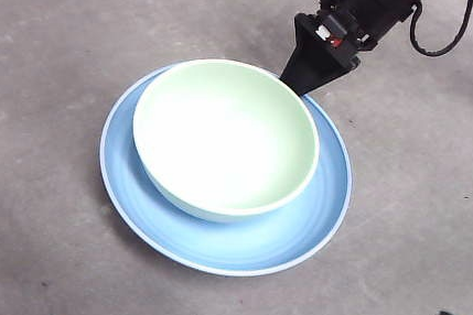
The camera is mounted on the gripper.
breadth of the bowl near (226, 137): 15 cm
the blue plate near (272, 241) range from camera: 43 cm
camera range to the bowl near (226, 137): 46 cm
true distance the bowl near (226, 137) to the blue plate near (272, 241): 11 cm
